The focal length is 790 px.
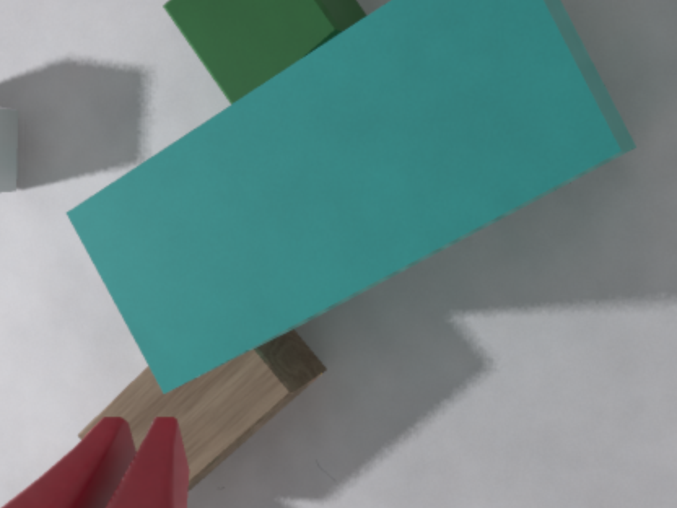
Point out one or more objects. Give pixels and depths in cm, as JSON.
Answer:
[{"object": "block", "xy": [353, 165], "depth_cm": 19.4}]

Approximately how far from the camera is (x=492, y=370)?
277 millimetres

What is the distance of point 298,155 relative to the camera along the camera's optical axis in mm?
199

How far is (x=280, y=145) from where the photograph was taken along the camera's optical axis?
7.90 inches

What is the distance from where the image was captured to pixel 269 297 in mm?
208

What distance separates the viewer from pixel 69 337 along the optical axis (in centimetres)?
34.8

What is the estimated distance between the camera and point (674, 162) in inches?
9.58

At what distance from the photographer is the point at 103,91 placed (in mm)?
324

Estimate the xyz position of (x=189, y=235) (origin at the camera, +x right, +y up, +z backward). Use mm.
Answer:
(-38, 5, -214)

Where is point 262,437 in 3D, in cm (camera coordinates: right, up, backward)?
(-2.9, -7.2, -31.9)

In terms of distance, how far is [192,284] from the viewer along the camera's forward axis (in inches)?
8.51
